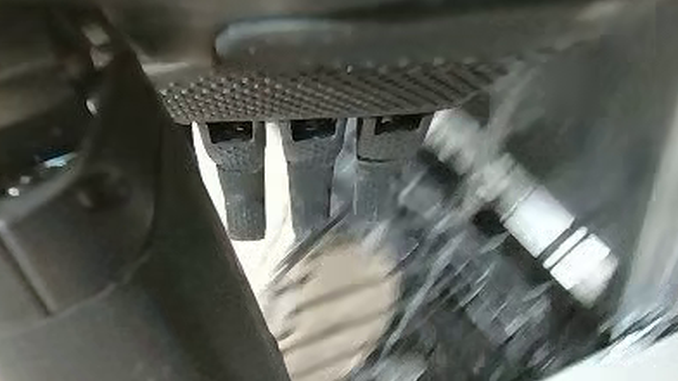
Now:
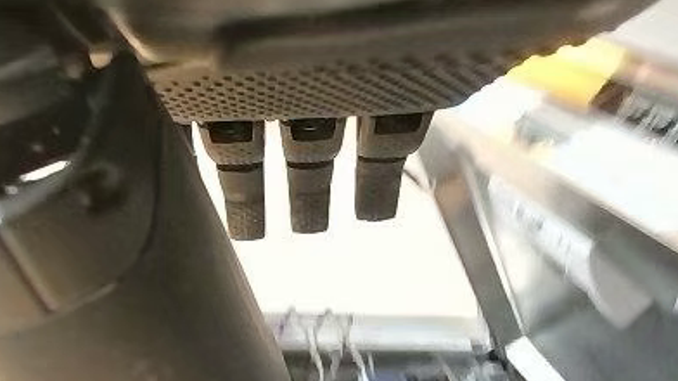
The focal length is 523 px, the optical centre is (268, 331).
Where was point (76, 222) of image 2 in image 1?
on the gripper
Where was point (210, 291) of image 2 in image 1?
on the gripper
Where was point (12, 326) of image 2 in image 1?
on the gripper
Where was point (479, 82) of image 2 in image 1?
on the gripper
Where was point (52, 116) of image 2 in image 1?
on the gripper
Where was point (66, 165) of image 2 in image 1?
moved
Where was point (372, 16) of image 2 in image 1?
on the gripper
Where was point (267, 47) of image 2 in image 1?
on the gripper
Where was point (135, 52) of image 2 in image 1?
on the gripper
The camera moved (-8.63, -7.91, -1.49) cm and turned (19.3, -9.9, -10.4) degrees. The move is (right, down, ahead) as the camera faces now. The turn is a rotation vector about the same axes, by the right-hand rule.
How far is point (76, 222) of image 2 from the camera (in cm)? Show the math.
In image 1: it moves with the camera, so can't triangulate
Estimated depth ≈ 5.6 cm
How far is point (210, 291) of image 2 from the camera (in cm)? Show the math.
In image 1: it moves with the camera, so can't triangulate
Estimated depth ≈ 6.7 cm
